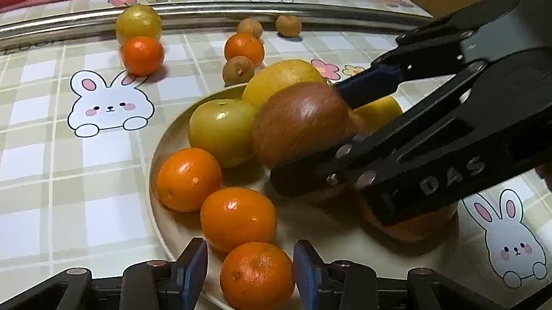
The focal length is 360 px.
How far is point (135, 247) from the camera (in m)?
0.20
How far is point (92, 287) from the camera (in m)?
0.09
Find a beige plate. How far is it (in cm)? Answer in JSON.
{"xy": [337, 234], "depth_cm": 21.0}
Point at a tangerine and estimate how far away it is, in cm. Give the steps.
Position in the image: (191, 173)
Edge pixels: (162, 204), (212, 155)
Size in pixels = sqrt((212 - 162)**2 + (204 - 155)**2) = 70 px
Physical size ~ 3.8 cm
Distance = focal length * physical size / size in pixels = 360 * 3.8 / 70 = 19.5 cm
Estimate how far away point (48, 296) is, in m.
0.08
